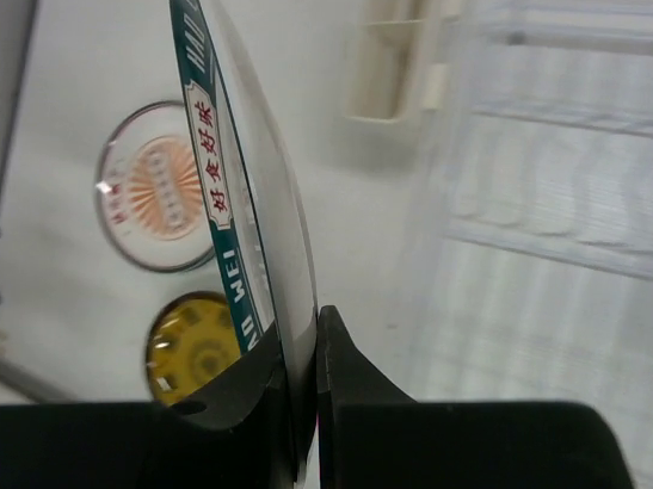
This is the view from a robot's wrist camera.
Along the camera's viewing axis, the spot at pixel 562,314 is 37.9 centimeters out.
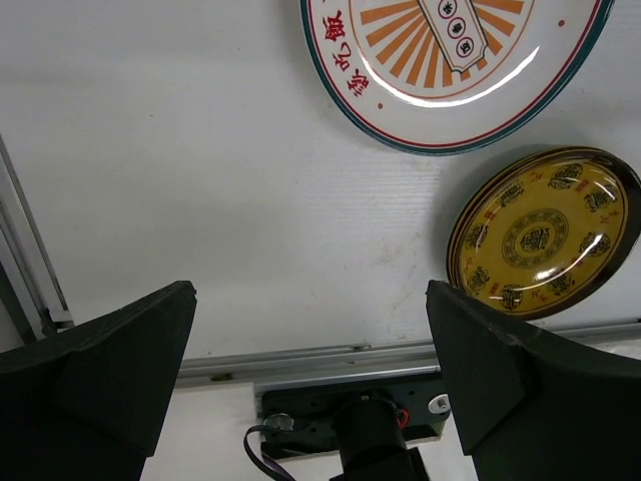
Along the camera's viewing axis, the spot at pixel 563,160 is 27.1 centimeters out.
